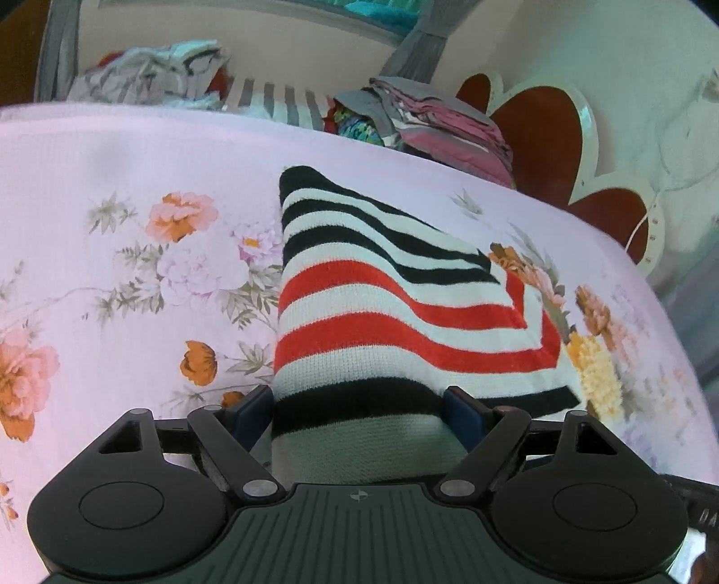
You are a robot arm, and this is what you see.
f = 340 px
- Say the depth of the spot at x=253, y=56. Use cm. Return JSON.
- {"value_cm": 114.1}
- So is the spot at x=530, y=161 further from the camera than 90 cm, would you say? Return JSON.
- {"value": true}
- Find out if the spot at x=326, y=174 is farther than 20 cm from the camera
Return JSON.
- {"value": true}
- delta depth the spot at x=534, y=209 vs the spot at x=253, y=308? Use cm. Return JSON.
- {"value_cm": 32.4}
- How much distance separates the camera from the spot at x=315, y=206? Use cm. Return JSON.
- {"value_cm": 20.8}
- Say the depth of the spot at x=260, y=316. Use cm. Return JSON.
- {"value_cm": 19.2}
- What's the straight distance from the spot at x=534, y=209 over to the spot at x=530, y=161? Use cm. Return JSON.
- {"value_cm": 79.4}
